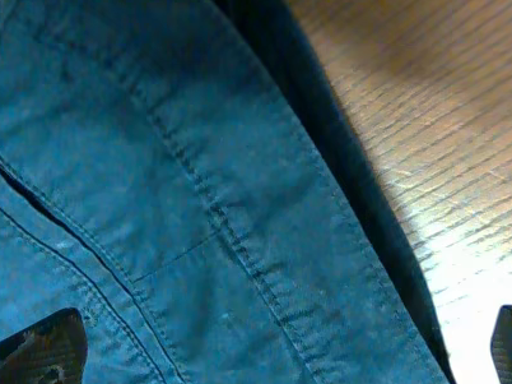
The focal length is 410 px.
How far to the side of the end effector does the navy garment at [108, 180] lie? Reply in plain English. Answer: Just about 70 mm to the left.
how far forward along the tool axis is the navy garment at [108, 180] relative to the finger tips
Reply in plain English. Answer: 78 mm more.
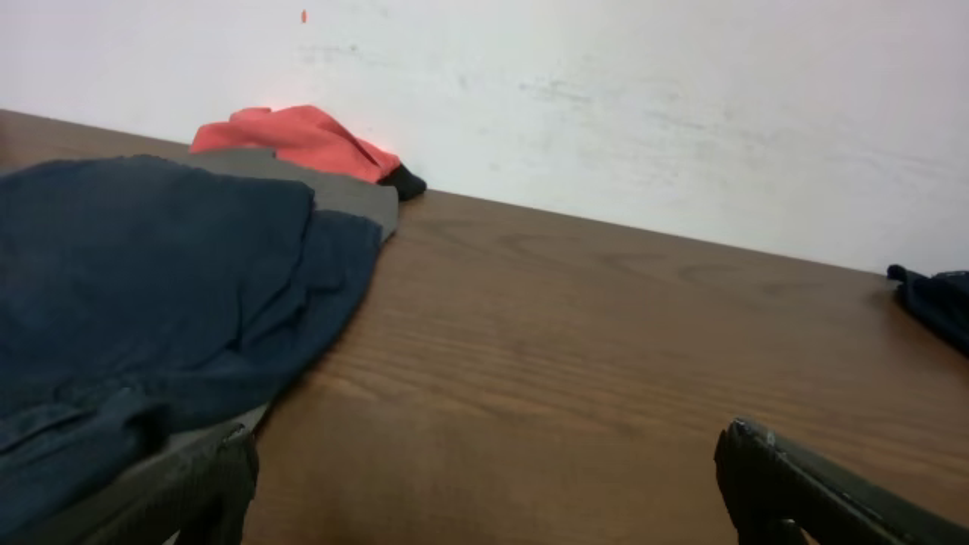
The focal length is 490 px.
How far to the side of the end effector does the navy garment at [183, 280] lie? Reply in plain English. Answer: Just about 193 mm to the left.
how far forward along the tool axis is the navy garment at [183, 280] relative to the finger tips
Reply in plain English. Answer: 205 mm more.
